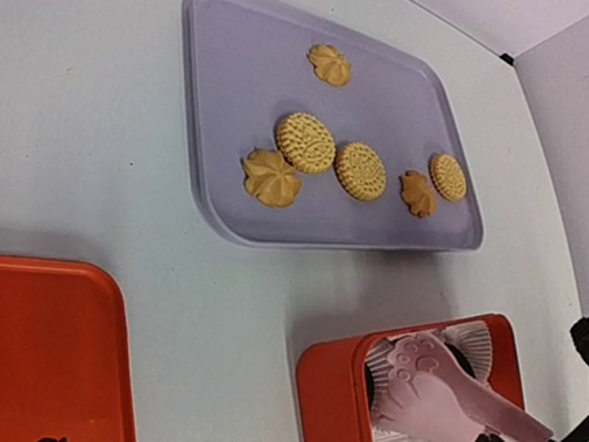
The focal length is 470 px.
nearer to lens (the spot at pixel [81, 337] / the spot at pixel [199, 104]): the spot at pixel [81, 337]
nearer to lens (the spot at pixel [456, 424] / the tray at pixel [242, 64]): the spot at pixel [456, 424]
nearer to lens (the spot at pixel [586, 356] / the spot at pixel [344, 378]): the spot at pixel [586, 356]
